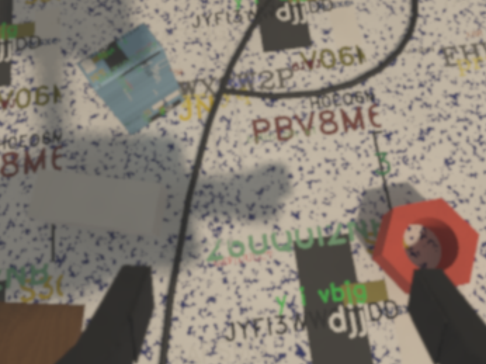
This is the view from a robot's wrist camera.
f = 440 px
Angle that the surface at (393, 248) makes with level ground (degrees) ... 0
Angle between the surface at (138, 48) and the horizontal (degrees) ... 0
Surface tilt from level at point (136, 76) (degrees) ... 90
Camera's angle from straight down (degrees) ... 15
